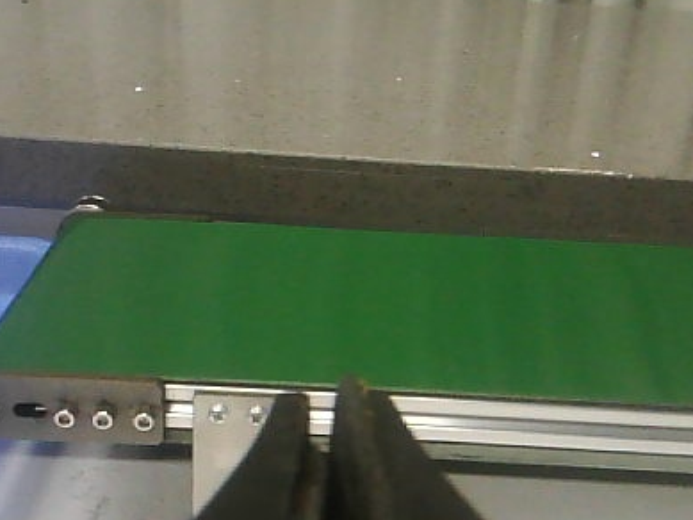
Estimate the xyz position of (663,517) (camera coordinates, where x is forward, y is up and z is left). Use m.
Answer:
(0.385, -0.112, -0.138)

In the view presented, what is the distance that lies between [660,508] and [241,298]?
0.208 metres

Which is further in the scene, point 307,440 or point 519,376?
point 519,376

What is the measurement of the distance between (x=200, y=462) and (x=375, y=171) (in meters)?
0.222

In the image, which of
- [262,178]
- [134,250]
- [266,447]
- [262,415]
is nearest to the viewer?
[266,447]

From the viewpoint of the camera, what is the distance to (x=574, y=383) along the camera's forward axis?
0.349 meters

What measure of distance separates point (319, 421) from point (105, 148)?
25.2cm

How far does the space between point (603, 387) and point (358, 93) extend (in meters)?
0.347

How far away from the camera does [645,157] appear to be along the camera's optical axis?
1.770ft

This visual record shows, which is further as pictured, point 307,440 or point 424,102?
point 424,102

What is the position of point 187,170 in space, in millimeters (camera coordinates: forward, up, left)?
(504, 52, 92)

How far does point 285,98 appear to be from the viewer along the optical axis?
60.5cm

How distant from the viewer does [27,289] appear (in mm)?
389

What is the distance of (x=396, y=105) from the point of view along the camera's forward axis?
2.004 ft

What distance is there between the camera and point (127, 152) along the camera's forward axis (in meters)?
0.499

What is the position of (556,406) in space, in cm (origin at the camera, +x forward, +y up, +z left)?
(33.7, -5.6, -8.1)

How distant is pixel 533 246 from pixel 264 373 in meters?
0.185

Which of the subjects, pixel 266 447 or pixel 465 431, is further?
pixel 465 431

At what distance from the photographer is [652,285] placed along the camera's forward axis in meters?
0.430

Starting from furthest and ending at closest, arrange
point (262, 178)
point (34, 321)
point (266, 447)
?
point (262, 178) → point (34, 321) → point (266, 447)

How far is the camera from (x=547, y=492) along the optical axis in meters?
0.394

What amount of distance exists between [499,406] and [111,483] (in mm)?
170

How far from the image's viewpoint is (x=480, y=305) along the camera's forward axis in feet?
1.318
